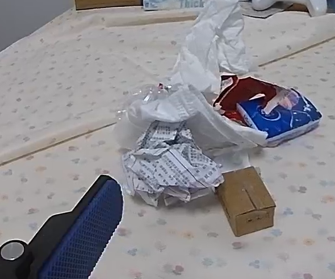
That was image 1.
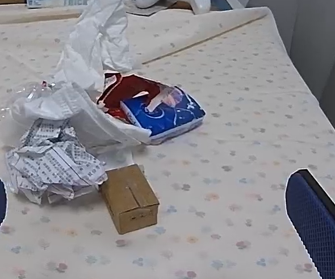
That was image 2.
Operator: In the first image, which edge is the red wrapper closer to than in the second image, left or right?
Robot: right
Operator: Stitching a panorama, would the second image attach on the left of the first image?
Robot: no
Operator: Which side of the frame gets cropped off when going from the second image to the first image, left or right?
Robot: right
